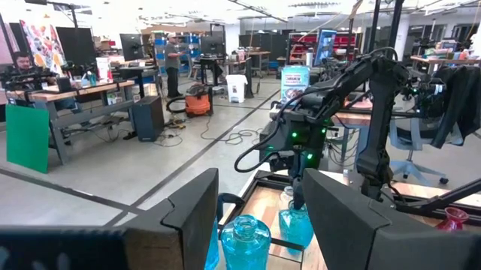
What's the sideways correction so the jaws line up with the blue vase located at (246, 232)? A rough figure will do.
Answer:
5 mm left
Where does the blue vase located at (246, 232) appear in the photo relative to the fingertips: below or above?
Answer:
below
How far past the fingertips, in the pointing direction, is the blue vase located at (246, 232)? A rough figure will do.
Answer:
~165 mm
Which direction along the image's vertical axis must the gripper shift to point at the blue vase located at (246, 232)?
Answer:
down
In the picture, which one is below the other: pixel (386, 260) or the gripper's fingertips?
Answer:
pixel (386, 260)
